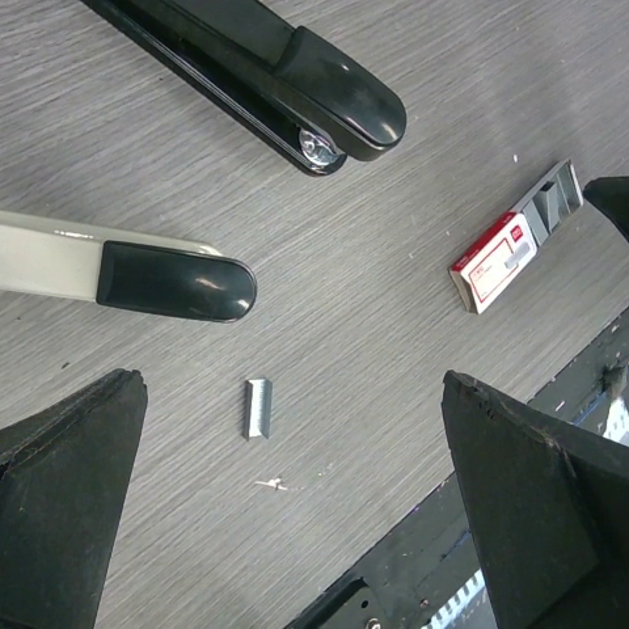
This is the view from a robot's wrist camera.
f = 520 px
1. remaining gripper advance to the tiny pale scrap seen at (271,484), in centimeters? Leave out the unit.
4.1
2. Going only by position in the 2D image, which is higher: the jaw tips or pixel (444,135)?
pixel (444,135)
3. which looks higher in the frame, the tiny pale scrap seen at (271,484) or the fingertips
the fingertips
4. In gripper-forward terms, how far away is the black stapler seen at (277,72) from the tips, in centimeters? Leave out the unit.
12.8
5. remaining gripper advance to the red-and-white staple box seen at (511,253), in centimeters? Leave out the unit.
18.5
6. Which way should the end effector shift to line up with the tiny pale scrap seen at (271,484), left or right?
left
